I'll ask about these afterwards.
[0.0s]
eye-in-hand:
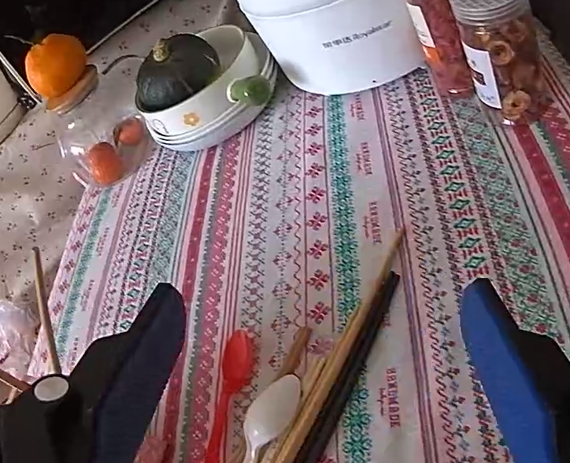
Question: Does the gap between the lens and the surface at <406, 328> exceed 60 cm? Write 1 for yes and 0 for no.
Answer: 0

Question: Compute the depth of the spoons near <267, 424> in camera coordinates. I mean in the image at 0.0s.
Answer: 29.3 cm.

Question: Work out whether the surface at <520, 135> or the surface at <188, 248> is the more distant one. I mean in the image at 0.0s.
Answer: The surface at <188, 248>.

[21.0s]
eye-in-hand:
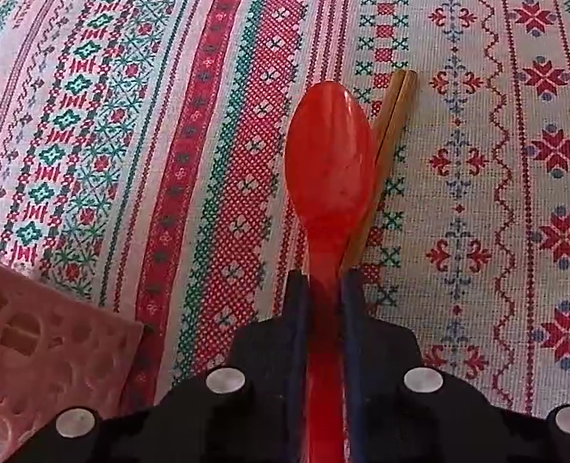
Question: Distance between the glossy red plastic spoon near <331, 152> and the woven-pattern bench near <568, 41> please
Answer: 9.7 cm.

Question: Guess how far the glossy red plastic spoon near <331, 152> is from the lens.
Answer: 12.9 cm.

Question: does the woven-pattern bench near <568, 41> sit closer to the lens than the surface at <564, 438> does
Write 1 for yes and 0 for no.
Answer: 0

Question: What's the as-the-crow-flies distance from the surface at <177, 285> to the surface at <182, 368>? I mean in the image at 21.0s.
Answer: 2.6 cm.

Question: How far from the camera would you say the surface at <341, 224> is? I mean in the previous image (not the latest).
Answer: 38.5 cm.

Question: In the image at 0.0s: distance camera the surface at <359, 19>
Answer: 38.3 cm.

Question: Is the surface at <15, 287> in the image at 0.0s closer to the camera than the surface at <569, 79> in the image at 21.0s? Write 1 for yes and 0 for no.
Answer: 0

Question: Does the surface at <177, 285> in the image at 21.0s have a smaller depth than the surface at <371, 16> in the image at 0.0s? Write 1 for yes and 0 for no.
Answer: 1

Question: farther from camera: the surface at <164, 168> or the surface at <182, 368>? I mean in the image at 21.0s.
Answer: The surface at <164, 168>.

